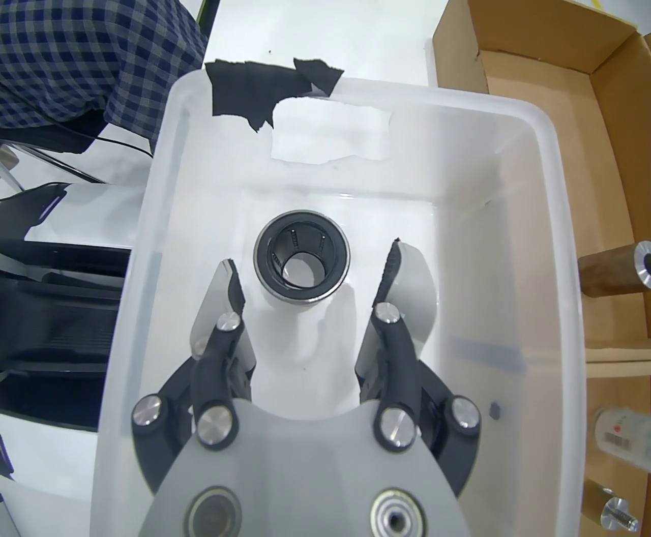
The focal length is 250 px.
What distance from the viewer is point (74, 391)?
0.437m

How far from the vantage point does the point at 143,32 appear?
241mm

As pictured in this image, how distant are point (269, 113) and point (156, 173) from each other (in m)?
0.068

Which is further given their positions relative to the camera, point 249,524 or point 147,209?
point 147,209

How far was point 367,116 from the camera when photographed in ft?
0.430

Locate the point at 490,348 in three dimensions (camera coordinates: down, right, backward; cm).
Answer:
(5.3, 10.3, -13.9)

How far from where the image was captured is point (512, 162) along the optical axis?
0.131 meters

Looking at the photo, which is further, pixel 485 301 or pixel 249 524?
pixel 485 301

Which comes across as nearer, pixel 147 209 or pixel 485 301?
pixel 147 209

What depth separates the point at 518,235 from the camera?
127 mm

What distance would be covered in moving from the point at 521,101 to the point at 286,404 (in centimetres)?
23.8

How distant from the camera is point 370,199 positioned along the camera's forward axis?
0.211m

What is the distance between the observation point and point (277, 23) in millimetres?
254

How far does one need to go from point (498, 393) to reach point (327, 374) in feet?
0.361

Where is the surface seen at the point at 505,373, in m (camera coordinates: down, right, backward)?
(0.061, 0.102, -0.125)

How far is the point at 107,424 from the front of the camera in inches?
3.30

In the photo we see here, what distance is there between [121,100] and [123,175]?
668 mm

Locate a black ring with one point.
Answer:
(302, 264)
